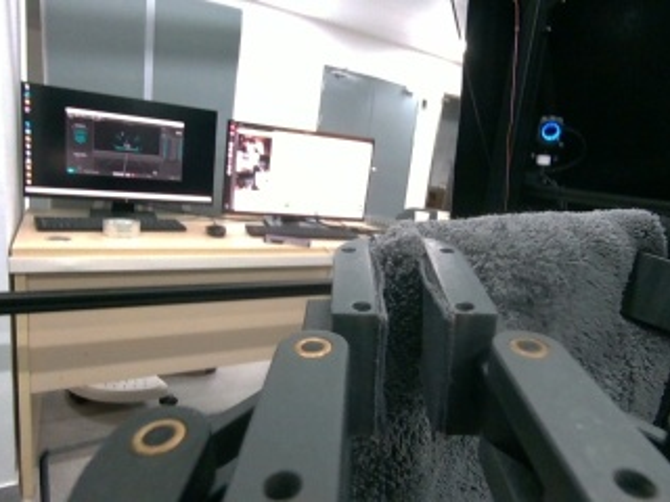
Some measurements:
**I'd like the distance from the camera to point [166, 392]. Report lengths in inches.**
71.5 inches

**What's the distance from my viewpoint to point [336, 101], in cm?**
471.7 centimeters

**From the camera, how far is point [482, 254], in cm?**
13.2 centimeters

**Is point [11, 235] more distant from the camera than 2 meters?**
nope

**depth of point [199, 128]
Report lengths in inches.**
67.9 inches

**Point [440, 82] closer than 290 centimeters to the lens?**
nope

